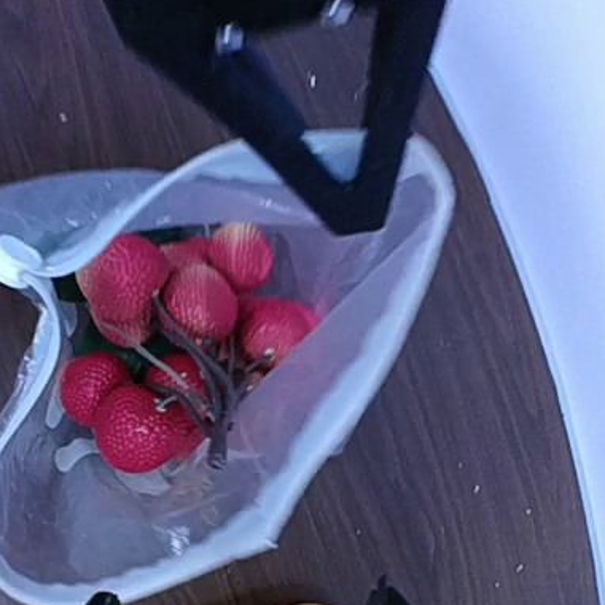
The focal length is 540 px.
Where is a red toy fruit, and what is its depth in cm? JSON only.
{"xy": [91, 376], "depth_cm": 24.3}
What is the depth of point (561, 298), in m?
0.515
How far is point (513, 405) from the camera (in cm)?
48.8
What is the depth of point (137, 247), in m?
0.233
